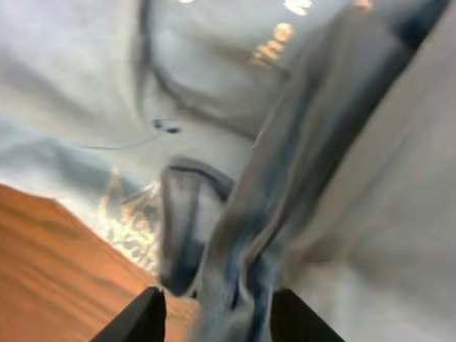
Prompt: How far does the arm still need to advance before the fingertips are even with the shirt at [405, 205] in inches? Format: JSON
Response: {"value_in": 1.7}

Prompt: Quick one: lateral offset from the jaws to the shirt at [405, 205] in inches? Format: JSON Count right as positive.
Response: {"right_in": 2.9}

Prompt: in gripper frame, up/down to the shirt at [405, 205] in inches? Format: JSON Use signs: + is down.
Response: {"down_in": -0.3}

